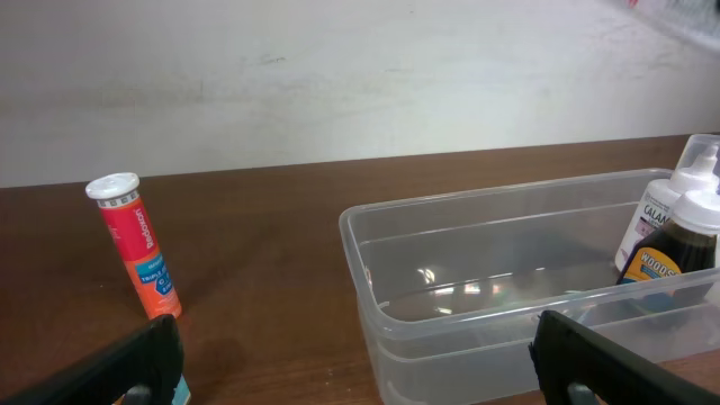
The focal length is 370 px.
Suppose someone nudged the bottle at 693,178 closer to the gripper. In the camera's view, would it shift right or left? left
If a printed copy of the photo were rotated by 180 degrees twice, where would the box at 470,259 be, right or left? right
